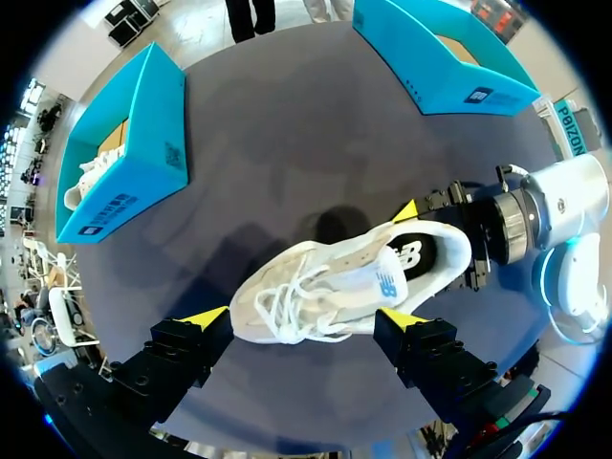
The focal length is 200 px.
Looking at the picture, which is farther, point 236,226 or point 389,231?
point 236,226

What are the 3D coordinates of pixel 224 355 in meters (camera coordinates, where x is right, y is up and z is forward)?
(-0.135, -0.204, 0.278)

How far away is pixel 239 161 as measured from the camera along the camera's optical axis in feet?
0.92

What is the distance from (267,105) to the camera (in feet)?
0.91

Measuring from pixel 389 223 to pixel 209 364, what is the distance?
0.25 m

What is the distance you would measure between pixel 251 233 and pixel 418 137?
0.977 ft

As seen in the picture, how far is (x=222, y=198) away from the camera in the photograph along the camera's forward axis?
28.1 centimetres

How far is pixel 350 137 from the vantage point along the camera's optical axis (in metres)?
0.27

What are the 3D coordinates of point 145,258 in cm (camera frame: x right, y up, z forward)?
(-29.8, -4.6, 29.3)

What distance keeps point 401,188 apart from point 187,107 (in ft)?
1.35

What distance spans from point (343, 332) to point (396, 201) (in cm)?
19.0

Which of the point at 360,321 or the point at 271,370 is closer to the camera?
the point at 360,321

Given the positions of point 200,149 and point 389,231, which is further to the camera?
point 200,149

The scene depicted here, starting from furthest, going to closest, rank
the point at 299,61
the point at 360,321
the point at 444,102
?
the point at 299,61
the point at 444,102
the point at 360,321

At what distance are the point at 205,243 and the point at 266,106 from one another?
239mm

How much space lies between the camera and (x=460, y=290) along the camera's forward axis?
248 millimetres

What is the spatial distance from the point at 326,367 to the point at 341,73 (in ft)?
1.62

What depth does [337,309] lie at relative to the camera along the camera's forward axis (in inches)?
7.20

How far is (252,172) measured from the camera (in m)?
0.28

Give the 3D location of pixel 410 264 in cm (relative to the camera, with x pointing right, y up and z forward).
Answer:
(12.8, -3.6, 21.9)

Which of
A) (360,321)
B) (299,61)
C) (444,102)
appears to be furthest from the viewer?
(299,61)

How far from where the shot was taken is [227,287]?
10.97 inches

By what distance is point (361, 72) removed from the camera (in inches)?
10.47
